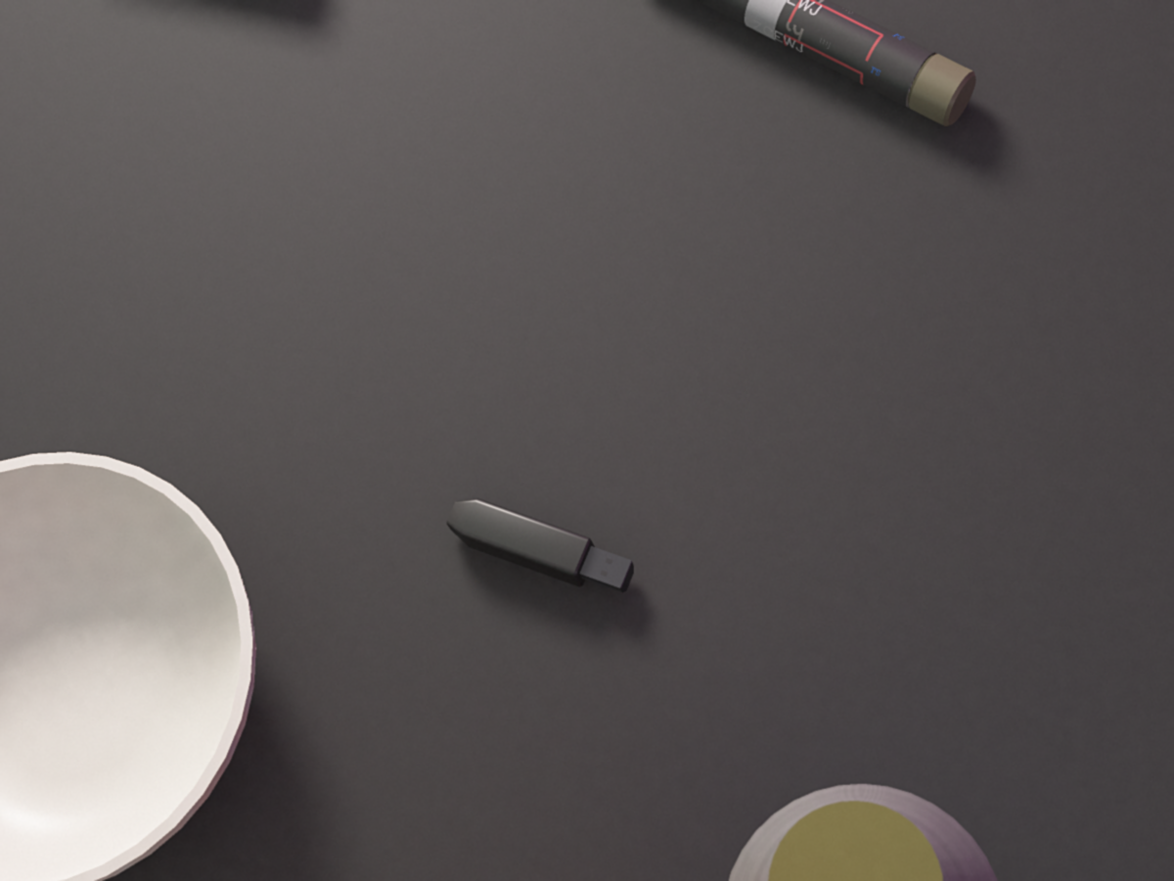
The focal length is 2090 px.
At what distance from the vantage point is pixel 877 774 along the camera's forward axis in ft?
1.725

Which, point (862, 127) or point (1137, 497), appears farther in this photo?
point (862, 127)

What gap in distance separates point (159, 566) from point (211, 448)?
39 millimetres

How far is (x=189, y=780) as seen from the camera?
538 millimetres

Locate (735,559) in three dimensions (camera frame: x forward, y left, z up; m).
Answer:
(0.551, -0.039, -0.031)

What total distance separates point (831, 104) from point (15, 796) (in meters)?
0.294

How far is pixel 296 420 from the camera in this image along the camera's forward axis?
0.584 meters

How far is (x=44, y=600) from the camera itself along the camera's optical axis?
1.876ft

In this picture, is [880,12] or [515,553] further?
[880,12]

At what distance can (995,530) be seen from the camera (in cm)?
54.3

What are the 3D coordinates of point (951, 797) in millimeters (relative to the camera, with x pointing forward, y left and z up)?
(521, -91, -89)

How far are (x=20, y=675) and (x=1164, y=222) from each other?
333mm

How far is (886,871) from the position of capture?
0.358 metres

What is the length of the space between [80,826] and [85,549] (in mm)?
75

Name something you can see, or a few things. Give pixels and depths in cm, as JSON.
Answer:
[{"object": "plug", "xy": [537, 545], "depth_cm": 54.7}]

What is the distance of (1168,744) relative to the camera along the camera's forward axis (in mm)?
518

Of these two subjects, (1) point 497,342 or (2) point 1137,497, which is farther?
(1) point 497,342

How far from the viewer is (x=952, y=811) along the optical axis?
52.0 centimetres
